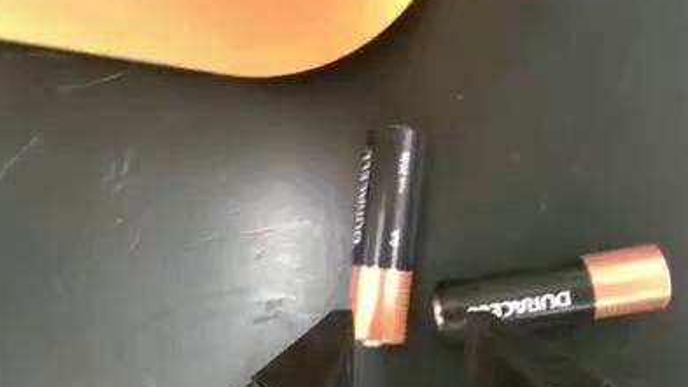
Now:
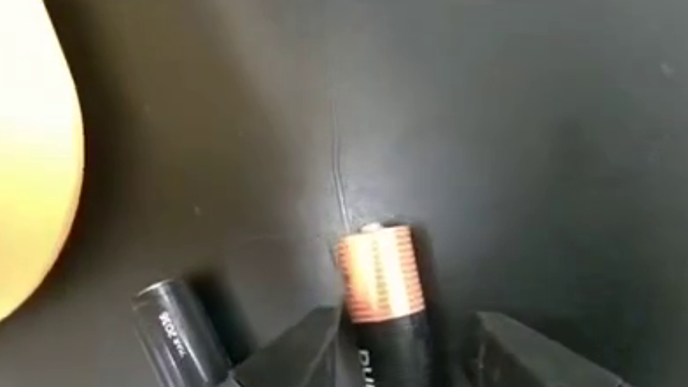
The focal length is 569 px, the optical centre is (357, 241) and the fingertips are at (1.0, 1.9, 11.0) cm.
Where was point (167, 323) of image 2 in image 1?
[403, 161]
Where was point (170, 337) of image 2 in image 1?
[400, 173]
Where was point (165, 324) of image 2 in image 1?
[402, 161]
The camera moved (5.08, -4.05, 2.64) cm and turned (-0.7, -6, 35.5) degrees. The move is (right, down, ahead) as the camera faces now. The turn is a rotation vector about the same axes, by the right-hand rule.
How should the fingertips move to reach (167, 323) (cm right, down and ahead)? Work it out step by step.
In image 1: (403, 161)
Lens distortion: small
Corrected for the turn = (403, 161) rotated by (0.7, 6, -35.5) degrees = (402, 124)
Disparity in x = 402 - 167 = 235 px
Pixels from centre = 402 - 357 = 45 px
Depth = (focal length × move right - pixels from centre × move ahead) / disparity = (569 × 5.08 - 45 × 2.64) / 235 = (2890.52 - 118.8) / 235 = 2771.72 / 235 = 11.8 cm
Right of the camera = (x - centre x) × depth / focal length = (167 - 357) × 11.8 / 569 = -3.9 cm
Down from the camera = (y - centre y) × depth / focal length = (323 - 241) × 11.8 / 569 = 1.7 cm
From the fingertips = (right, down, depth) - fingertips = (-3.9, 1.7, 11.8) - (1.0, 1.9, 11.0) = (-4.9, -0.2, 0.8) cm
Between the fingers? maybe
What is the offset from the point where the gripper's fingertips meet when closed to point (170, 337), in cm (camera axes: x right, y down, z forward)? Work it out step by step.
In image 1: (400, 173)
Lens distortion: small
Corrected for the turn = (400, 173) rotated by (0.7, 6, -35.5) degrees = (407, 135)
Disparity in x = 407 - 170 = 237 px
Pixels from centre = 407 - 357 = 50 px
Depth = (focal length × move right - pixels from centre × move ahead) / disparity = (569 × 5.08 - 50 × 2.64) / 237 = (2890.52 - 132) / 237 = 2758.52 / 237 = 11.6 cm
Right of the camera = (x - centre x) × depth / focal length = (170 - 357) × 11.6 / 569 = -3.8 cm
Down from the camera = (y - centre y) × depth / focal length = (337 - 241) × 11.6 / 569 = 2.0 cm
From the fingertips = (right, down, depth) - fingertips = (-3.8, 2.0, 11.6) - (1.0, 1.9, 11.0) = (-4.8, 0.1, 0.6) cm
Between the fingers? maybe
